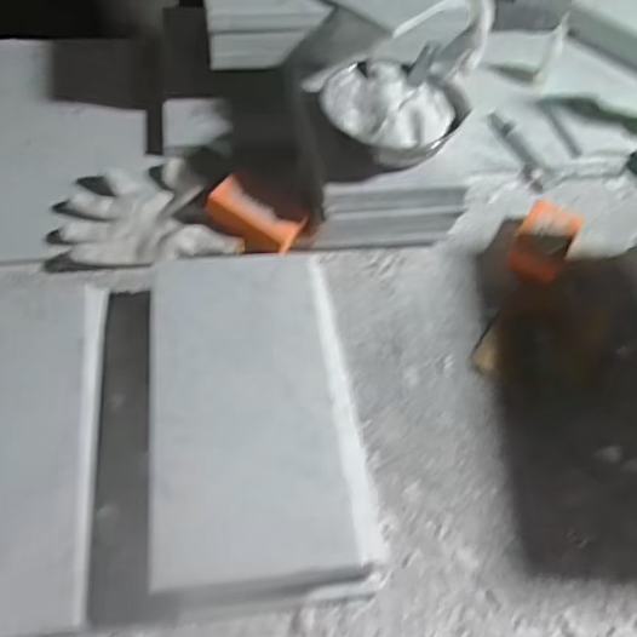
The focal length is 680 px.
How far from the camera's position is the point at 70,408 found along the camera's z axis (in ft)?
1.83

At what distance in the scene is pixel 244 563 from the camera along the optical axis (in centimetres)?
51.6

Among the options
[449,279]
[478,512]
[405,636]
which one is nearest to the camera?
[405,636]

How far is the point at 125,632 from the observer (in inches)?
19.32

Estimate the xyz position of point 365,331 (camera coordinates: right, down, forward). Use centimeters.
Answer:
(4.7, 1.3, 68.1)

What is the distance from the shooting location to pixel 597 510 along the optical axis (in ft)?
1.96

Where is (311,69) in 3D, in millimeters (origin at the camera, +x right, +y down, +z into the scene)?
(-8, -295, 802)

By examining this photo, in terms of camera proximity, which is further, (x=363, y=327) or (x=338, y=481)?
(x=363, y=327)

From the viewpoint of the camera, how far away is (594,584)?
0.54 meters

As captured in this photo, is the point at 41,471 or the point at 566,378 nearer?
the point at 41,471

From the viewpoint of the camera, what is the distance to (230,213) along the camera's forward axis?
2.283ft

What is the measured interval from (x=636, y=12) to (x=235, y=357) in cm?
88.7

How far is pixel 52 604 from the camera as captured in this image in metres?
0.48

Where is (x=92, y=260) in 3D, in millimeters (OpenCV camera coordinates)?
(-230, -59, 690)

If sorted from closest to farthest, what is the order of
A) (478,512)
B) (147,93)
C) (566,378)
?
(478,512)
(566,378)
(147,93)

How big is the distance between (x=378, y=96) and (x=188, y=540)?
1.545ft

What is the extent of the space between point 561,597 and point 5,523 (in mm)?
431

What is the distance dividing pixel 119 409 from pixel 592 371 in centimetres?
44.4

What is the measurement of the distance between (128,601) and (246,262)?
0.32 meters

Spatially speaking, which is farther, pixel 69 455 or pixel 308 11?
pixel 308 11

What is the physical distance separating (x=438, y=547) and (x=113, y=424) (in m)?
0.30

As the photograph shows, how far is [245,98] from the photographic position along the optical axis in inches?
35.02

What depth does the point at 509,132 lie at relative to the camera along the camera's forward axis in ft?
2.90
